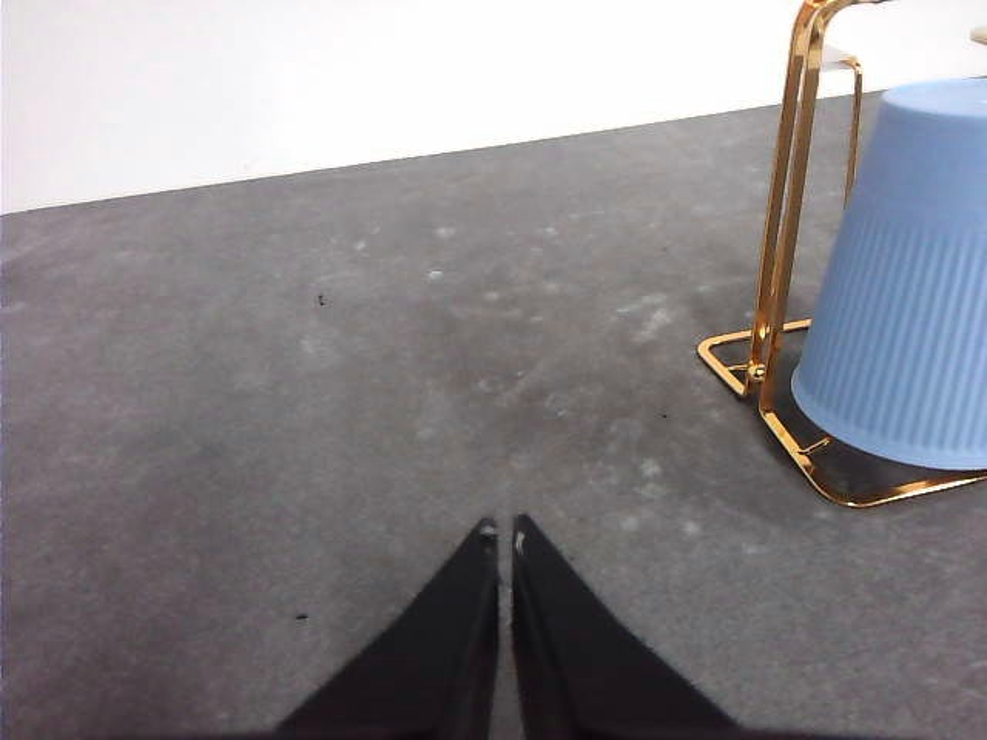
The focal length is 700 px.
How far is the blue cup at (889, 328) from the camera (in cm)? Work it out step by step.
Physical size ~ 11.6 cm
Opposite edges: (889, 91), (889, 457)
Apparent size = 457 - 91 = 366 px
Depth = focal length * physical size / apparent size = 700 * 11.6 / 366 = 22.2 cm
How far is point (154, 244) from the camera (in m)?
0.553
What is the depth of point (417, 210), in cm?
57.3
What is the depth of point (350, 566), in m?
0.267
